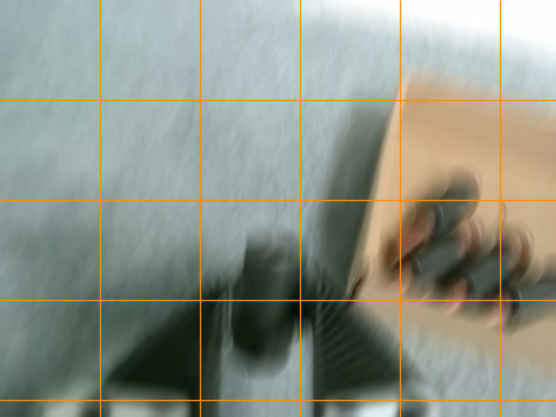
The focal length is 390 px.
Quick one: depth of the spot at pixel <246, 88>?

around 29.1 cm

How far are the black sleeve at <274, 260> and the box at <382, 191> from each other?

around 9.0 cm

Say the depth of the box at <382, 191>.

around 18.8 cm

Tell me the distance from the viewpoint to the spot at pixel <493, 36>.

around 37.9 cm

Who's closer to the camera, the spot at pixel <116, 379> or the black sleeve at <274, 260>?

the spot at pixel <116, 379>

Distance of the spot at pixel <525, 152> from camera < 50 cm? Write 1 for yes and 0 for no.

1

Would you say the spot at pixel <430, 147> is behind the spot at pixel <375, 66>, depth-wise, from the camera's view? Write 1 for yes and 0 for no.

0

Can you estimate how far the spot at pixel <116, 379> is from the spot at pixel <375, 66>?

around 31.7 cm

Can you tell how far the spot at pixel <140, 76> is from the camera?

around 28.4 cm

